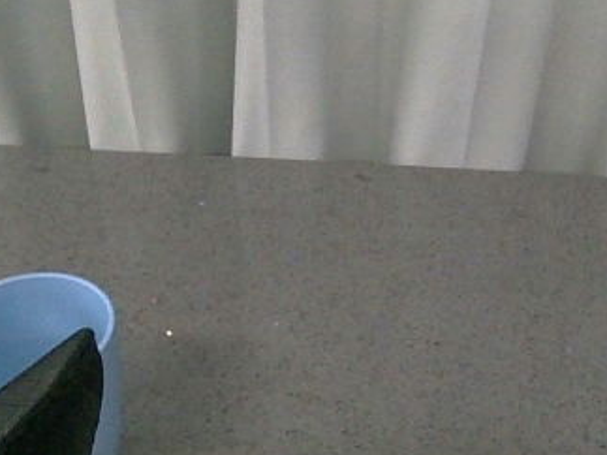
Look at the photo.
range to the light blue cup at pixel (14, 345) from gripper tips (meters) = 0.32
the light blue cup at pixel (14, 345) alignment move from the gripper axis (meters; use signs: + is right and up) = -0.17, -0.18
